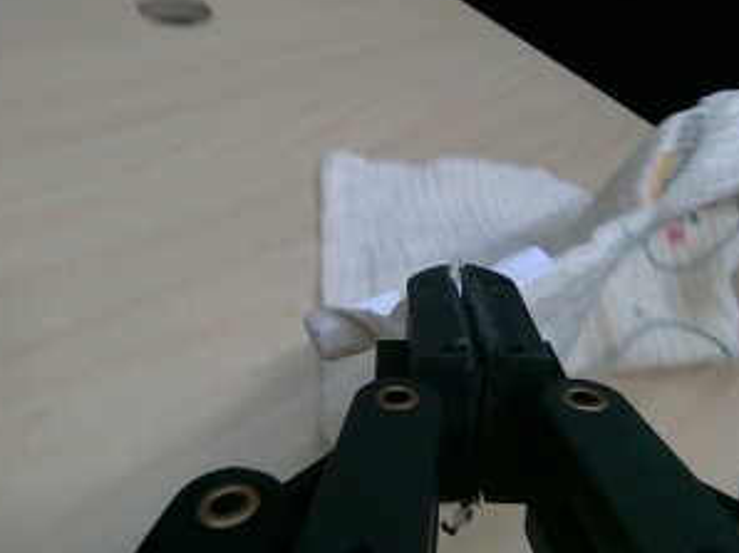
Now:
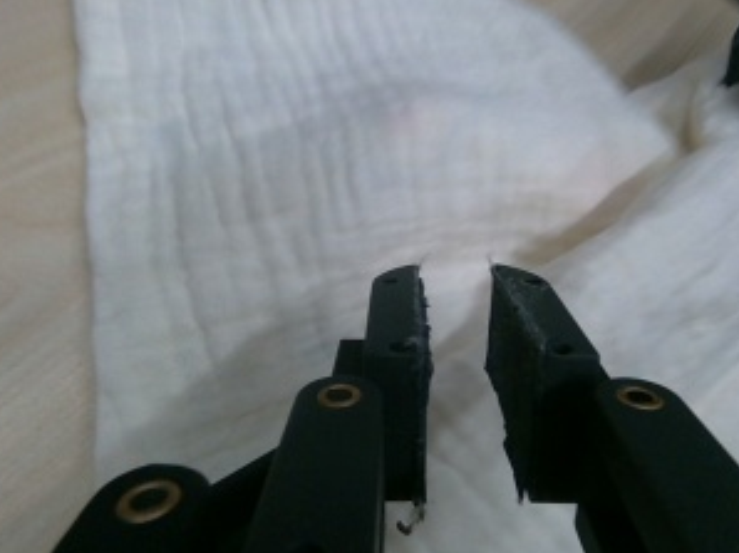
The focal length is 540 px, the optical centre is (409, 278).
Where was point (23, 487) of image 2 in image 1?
[300, 454]
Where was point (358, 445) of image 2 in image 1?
on the gripper
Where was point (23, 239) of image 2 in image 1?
[301, 322]
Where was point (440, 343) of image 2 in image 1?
hidden
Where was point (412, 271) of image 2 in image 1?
on the gripper
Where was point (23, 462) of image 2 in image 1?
[300, 441]
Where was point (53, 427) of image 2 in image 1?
[315, 425]
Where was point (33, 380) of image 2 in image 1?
[305, 398]
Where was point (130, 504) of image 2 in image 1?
on the gripper
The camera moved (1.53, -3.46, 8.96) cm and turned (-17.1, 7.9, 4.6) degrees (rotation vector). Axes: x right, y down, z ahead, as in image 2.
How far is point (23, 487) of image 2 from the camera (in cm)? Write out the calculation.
Match in image 1: (300, 454)
Lens distortion: small
With the camera's turn undone = (300, 454) rotated by (17.1, -7.9, -4.6) degrees = (235, 301)
Parallax in x = 235 - 23 = 212 px
Pixels from centre = 235 - 409 = -174 px
Depth = (focal length · move right - pixels from centre · move ahead) / parallax = (540 · 1.53 - (-174) · 8.96) / 212 = (826.2 - (-1559.04)) / 212 = 2385.24 / 212 = 11.3 cm
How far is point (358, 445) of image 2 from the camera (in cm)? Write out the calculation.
Match in image 1: it moves with the camera, so can't triangulate
Depth by eye ≈ 6.2 cm
